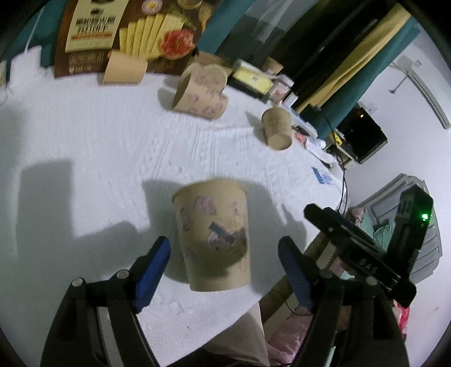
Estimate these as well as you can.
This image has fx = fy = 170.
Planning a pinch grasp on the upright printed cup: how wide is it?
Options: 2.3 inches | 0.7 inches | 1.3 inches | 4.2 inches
2.3 inches
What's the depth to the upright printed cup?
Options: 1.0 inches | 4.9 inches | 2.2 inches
4.9 inches
